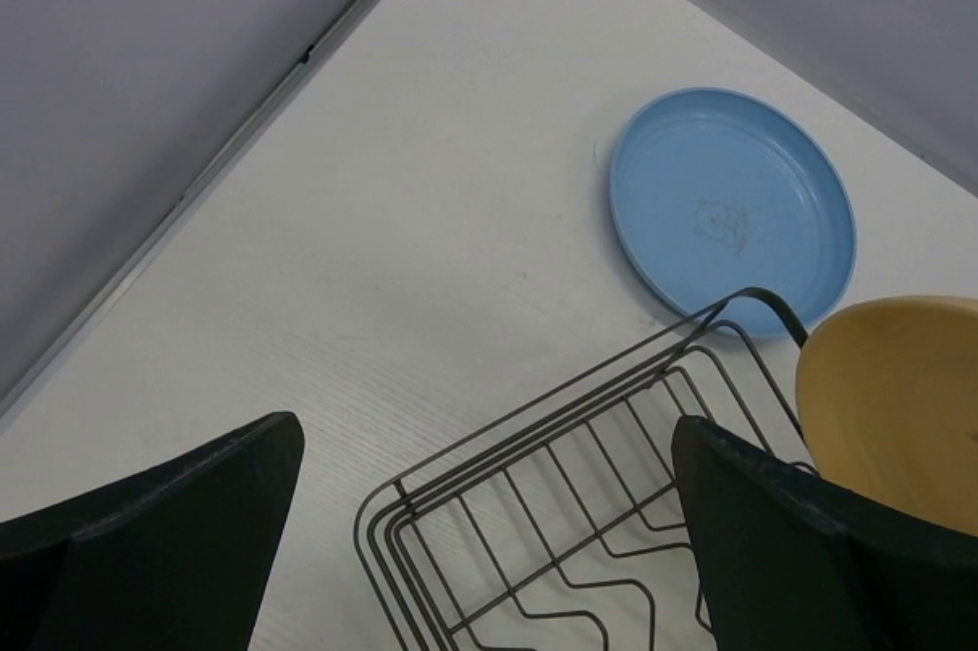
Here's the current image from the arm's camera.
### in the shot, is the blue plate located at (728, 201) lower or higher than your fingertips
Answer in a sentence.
The blue plate located at (728, 201) is higher in the shot.

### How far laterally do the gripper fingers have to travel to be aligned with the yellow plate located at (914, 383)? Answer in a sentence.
That's 17.7 cm to the right.

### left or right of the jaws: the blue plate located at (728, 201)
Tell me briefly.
Going by the photo, right.

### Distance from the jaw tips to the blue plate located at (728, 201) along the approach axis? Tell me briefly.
31.4 cm.

